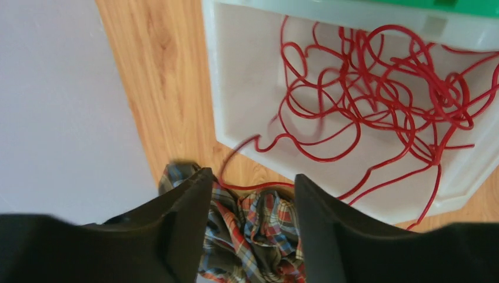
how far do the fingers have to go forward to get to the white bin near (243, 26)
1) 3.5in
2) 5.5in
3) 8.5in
1
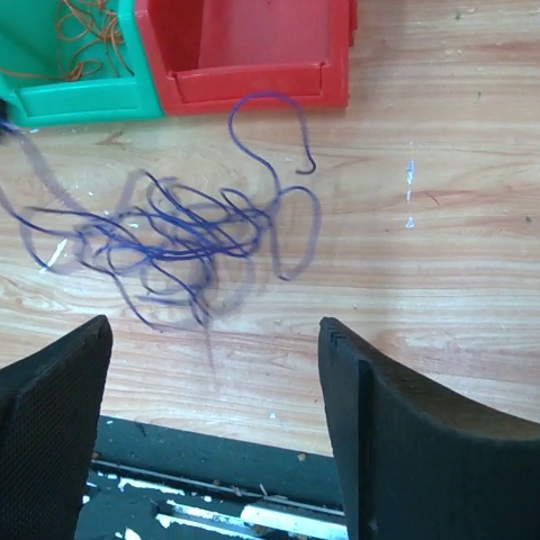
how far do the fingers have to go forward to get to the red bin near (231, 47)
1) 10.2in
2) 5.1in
1
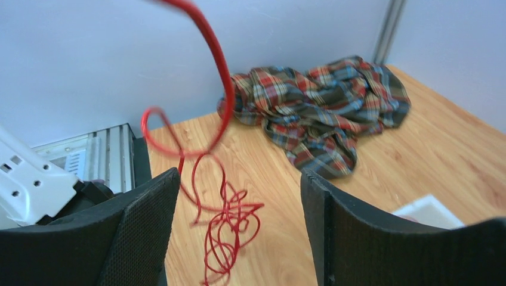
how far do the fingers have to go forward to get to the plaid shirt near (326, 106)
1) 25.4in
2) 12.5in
2
